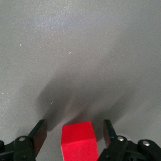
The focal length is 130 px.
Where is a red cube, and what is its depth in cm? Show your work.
Pixel: (78, 141)
Edge pixels: (61, 144), (96, 140)
Size in the image = √((96 - 61)² + (144 - 140)²) = 35 px
Real size ≈ 3.3 cm
Distance = focal length × real size / size in the image = 130 × 3.3 / 35 = 12.3 cm
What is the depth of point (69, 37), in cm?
13.3
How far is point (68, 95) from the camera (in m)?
0.14
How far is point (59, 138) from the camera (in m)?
0.15
